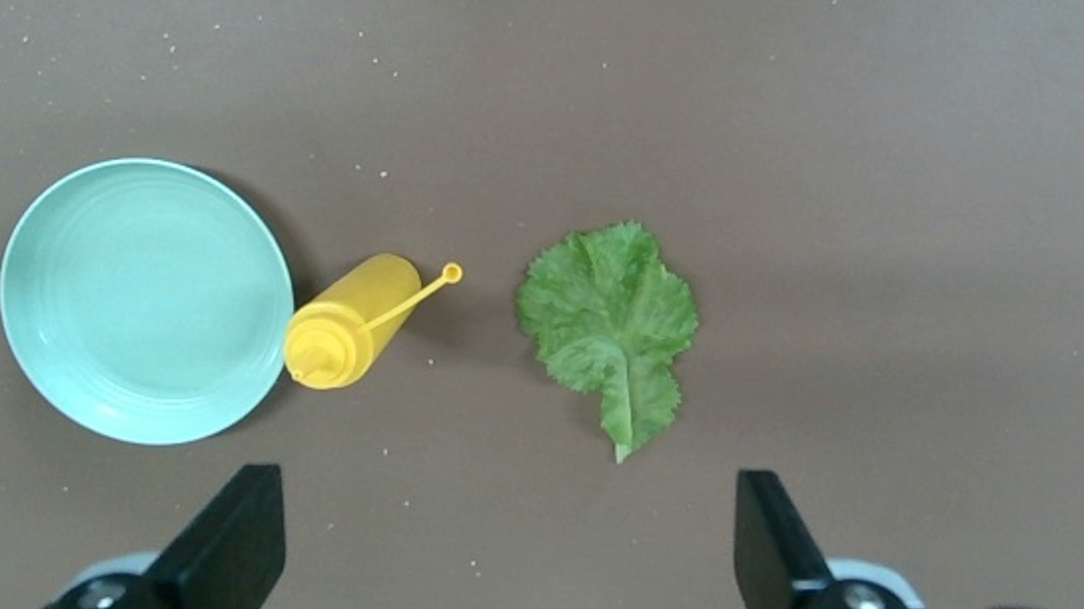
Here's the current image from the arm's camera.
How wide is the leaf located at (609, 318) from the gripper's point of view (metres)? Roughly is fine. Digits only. 0.11
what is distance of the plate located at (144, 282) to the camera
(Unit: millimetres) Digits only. 537
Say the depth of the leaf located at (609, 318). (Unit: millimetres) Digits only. 537
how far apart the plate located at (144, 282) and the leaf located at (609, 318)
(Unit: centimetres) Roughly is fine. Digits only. 33
